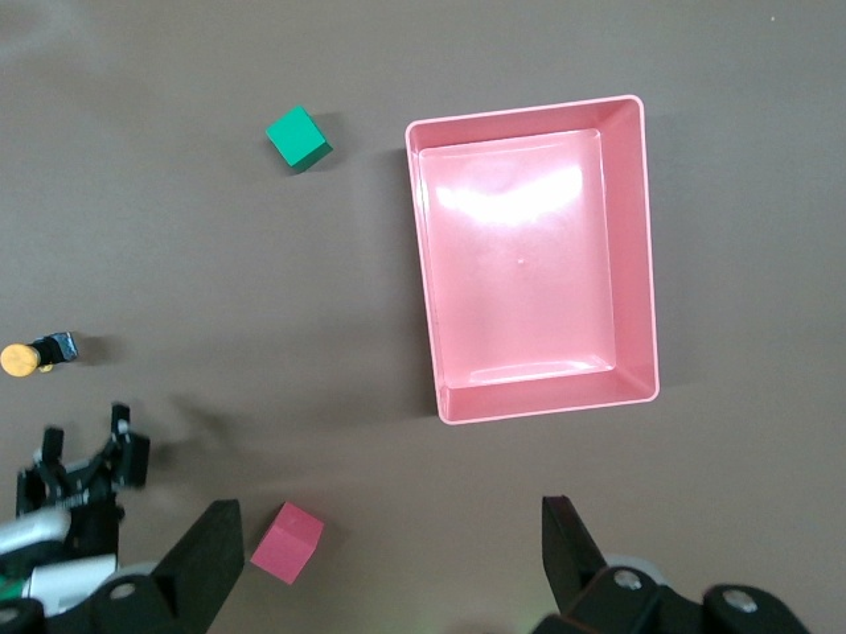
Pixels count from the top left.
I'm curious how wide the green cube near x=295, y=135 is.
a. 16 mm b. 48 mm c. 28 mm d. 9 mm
b. 48 mm

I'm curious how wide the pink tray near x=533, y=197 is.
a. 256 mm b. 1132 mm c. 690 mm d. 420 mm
a. 256 mm

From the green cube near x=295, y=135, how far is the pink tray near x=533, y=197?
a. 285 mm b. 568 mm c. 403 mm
a. 285 mm

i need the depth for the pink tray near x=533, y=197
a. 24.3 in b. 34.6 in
a. 24.3 in

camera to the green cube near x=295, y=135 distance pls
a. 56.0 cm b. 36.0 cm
a. 56.0 cm

